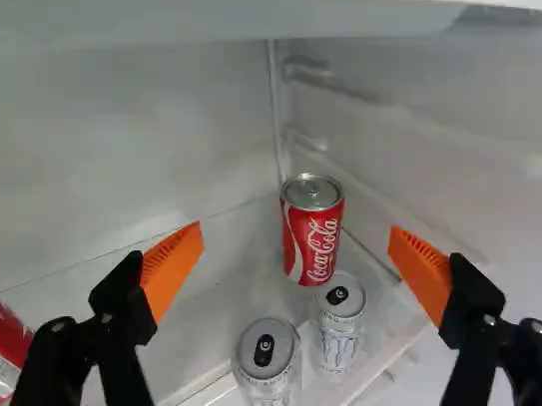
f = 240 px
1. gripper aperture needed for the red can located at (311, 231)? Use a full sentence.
The real width of the red can located at (311, 231) is roughly 5.1 centimetres.
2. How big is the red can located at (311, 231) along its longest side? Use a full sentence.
The true length of the red can located at (311, 231), not its pixel size, is 11.1 centimetres.
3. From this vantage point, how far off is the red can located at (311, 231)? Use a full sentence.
The camera sees the red can located at (311, 231) at a depth of 19.7 centimetres.
